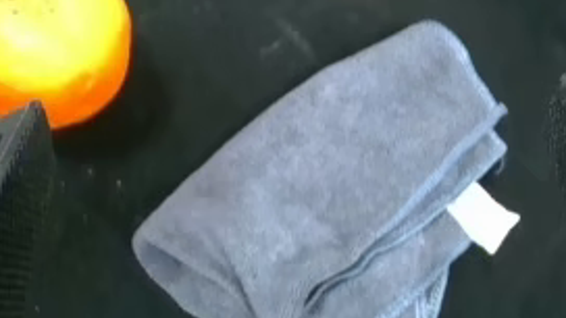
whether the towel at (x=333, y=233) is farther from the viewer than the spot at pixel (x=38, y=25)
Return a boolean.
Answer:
True
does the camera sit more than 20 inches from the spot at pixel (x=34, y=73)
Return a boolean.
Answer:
False
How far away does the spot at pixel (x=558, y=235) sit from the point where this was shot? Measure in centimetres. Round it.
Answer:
I'd say 36 centimetres.
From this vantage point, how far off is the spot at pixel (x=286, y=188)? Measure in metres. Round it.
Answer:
The spot at pixel (x=286, y=188) sits about 0.29 metres away.
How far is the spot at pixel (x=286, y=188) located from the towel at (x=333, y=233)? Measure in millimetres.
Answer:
Estimated: 28 millimetres.
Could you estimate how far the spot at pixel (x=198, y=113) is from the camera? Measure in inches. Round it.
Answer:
12 inches from the camera.
